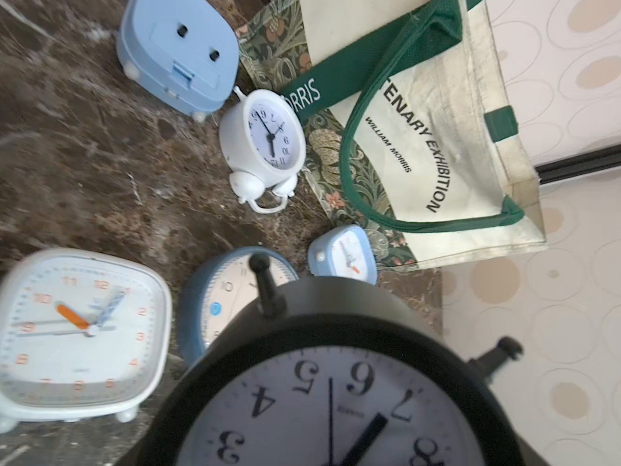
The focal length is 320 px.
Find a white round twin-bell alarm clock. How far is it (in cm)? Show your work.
Pixel: (260, 131)
Edges: (221, 148), (305, 154)
Size in pixels = √((305 - 221)² + (154 - 148)²) = 84 px
Actual size ≈ 8.9 cm
Depth = focal length × actual size / size in pixels = 320 × 8.9 / 84 = 33.9 cm
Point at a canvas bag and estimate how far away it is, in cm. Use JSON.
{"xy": [442, 176], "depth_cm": 33.9}
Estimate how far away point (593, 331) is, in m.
0.583
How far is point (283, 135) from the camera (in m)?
0.349
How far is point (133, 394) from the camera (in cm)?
20.0
